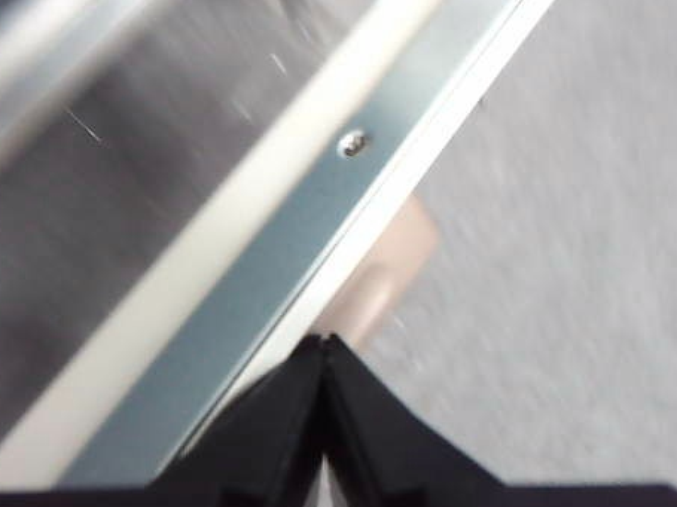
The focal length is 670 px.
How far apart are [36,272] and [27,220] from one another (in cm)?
2.1

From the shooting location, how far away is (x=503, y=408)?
0.262 metres

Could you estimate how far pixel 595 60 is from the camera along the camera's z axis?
12.14 inches

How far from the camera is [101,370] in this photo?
0.131m

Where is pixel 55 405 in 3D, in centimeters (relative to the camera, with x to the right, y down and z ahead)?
(-5.5, 3.0, 13.3)

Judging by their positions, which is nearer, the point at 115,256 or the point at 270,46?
the point at 115,256

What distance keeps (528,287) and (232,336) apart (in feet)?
0.617

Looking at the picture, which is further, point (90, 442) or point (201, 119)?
point (201, 119)

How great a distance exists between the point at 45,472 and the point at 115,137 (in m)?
0.177

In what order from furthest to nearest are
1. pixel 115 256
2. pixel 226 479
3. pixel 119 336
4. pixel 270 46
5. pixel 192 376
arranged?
pixel 270 46
pixel 115 256
pixel 119 336
pixel 192 376
pixel 226 479

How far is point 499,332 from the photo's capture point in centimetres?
27.0

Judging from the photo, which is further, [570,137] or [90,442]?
[570,137]

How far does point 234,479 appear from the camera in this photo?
0.081m

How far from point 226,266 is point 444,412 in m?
0.156

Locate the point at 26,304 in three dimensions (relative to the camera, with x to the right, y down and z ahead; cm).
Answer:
(-11.8, 1.9, 25.5)

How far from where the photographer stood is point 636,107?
303 mm

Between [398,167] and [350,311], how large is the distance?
1.90 inches

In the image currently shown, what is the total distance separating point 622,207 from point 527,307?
2.46 inches

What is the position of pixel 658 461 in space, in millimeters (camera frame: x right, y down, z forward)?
(120, 78, 262)

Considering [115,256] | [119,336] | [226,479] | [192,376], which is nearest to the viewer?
[226,479]

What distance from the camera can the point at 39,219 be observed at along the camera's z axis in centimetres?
26.2

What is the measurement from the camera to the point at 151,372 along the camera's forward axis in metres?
0.120

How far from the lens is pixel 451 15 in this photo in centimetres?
13.6
